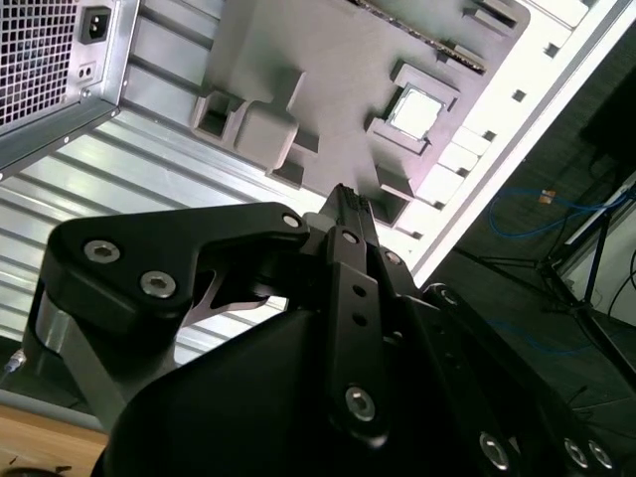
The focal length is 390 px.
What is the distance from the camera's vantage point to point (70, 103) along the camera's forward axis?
294 mm

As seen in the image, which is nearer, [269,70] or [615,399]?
[269,70]

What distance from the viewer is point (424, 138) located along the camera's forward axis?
0.345m

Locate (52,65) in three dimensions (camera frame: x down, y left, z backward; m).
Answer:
(-0.112, 0.173, -0.253)

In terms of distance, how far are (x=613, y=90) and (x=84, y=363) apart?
1.449m

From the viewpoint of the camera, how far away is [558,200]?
4.294 ft

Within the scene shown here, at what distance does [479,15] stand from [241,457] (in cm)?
32.0

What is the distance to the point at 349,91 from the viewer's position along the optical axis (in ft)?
1.094

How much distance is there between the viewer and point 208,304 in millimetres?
104

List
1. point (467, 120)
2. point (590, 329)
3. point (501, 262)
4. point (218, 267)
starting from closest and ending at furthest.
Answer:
point (218, 267) < point (467, 120) < point (590, 329) < point (501, 262)

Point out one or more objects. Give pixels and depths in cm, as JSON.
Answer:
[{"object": "cpu", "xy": [415, 112], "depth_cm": 32.8}]

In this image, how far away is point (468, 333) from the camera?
10.9 centimetres

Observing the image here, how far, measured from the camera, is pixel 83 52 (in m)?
0.283

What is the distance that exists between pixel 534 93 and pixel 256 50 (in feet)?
0.782

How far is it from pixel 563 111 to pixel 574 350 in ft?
3.521

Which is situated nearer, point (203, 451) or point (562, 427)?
point (203, 451)

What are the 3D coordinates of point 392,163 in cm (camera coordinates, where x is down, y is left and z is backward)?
(-6.8, -7.0, -36.7)

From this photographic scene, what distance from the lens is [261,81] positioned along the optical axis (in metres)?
0.332
